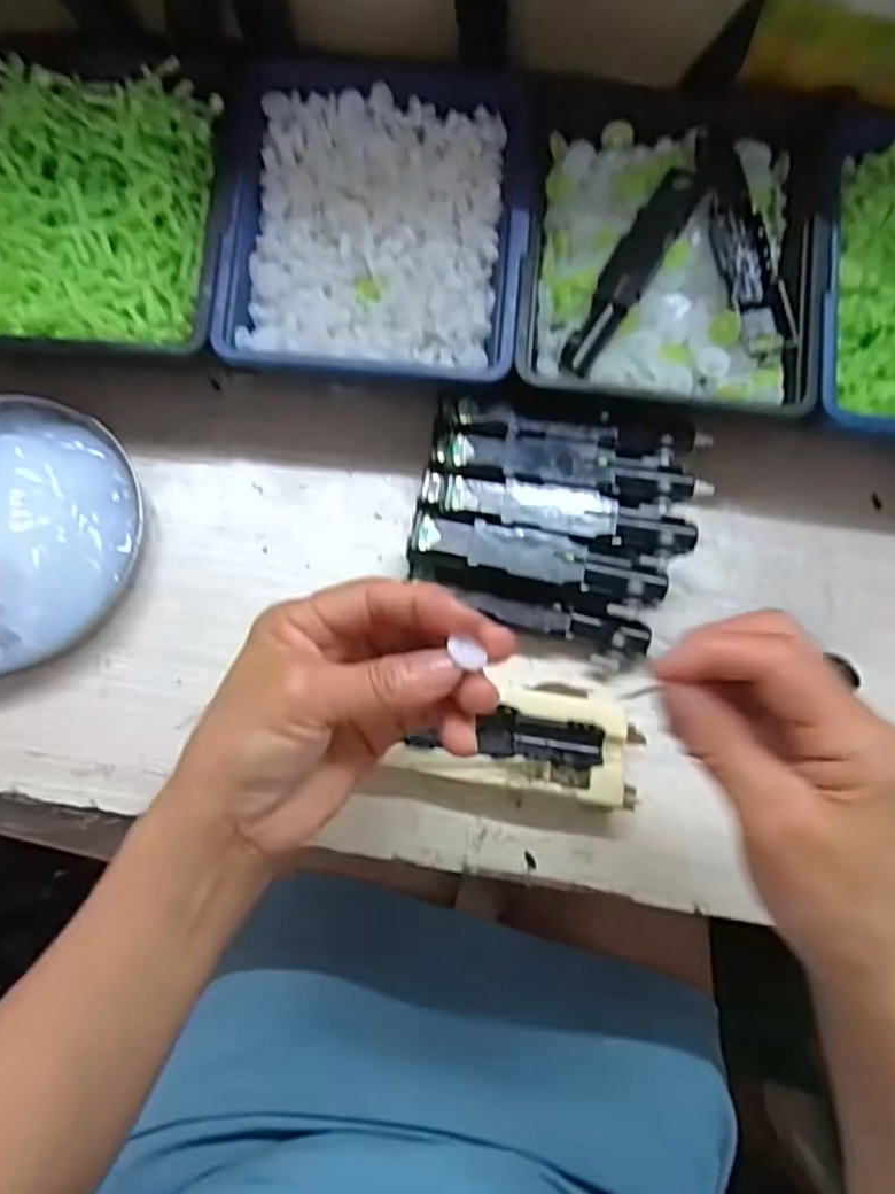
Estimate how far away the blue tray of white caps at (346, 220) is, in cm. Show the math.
Edges: (364, 63), (364, 376)
Physical size ≈ 15.5 cm
Size in the image = 376 − 63 = 313 px
Focal length ≈ 770 px
Depth = focal length × physical size ÷ size in the image = 770 × 15.5 ÷ 313 = 38.1 cm
